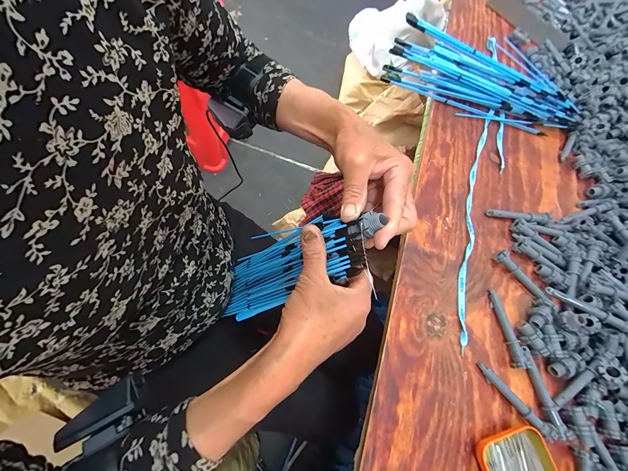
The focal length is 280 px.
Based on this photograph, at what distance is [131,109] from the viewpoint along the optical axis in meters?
0.19

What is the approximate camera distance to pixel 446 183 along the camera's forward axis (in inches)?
17.35

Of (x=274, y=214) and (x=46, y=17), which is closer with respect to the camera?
(x=46, y=17)

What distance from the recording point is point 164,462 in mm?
195

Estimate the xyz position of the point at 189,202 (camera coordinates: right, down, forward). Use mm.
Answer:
(-130, -34, 296)

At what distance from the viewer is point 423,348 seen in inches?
13.39

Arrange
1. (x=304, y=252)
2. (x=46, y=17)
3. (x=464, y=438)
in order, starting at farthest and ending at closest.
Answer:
1. (x=464, y=438)
2. (x=304, y=252)
3. (x=46, y=17)

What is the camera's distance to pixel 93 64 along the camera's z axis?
0.531ft

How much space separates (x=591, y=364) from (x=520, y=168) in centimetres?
30.5

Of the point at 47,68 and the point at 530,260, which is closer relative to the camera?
the point at 47,68

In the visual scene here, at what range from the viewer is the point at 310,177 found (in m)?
1.32

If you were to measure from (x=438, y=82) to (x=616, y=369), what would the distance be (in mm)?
491

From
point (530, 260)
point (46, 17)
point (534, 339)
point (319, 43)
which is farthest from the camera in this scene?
point (319, 43)

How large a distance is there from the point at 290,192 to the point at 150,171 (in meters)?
1.05

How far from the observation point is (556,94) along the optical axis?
1.592 ft

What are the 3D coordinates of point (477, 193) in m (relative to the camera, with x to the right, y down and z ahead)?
(0.252, -0.065, 0.439)

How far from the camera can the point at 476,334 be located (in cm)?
35.8

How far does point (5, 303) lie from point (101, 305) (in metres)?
0.07

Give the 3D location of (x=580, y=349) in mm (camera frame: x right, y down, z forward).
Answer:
(339, 144, 362)

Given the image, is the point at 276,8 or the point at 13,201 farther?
the point at 276,8

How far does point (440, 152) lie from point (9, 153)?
485mm

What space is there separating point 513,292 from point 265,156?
3.709 ft

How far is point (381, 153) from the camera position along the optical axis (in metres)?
0.28
